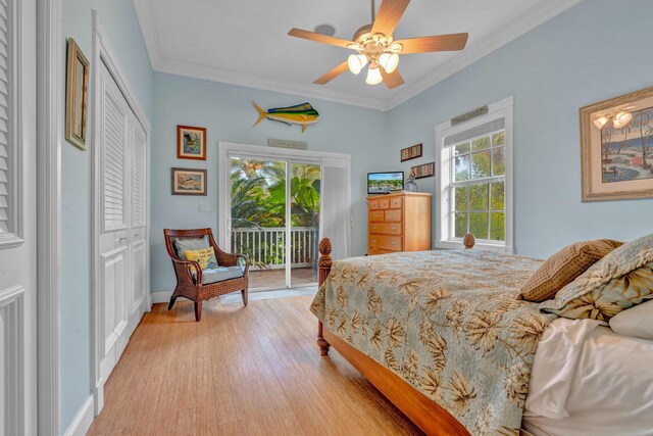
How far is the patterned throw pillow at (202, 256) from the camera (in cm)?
328.4
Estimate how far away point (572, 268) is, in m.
1.044
